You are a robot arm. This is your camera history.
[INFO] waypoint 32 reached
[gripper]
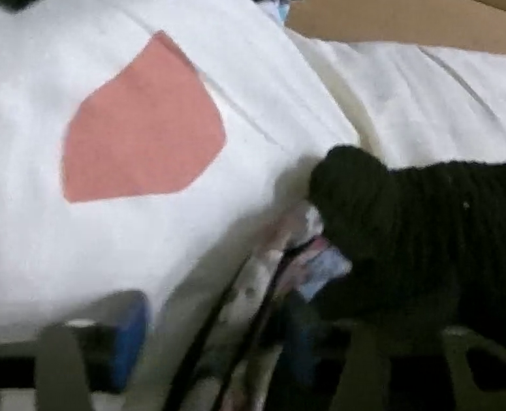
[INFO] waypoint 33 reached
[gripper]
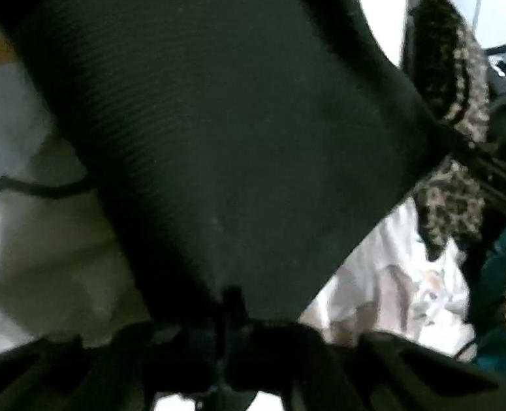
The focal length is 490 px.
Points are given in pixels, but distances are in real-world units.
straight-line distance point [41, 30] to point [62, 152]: 4.6 centimeters
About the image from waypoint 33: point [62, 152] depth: 16.5 centimeters
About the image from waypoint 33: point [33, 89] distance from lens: 15.6 centimeters
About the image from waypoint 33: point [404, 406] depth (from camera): 7.3 centimeters
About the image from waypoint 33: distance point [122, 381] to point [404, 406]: 4.8 centimeters
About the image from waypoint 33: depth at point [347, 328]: 31.8 centimeters
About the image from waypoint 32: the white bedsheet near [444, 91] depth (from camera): 24.1 centimeters
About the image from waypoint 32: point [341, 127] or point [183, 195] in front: Point [183, 195]
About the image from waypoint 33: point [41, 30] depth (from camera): 14.0 centimeters
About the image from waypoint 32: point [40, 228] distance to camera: 15.5 centimeters
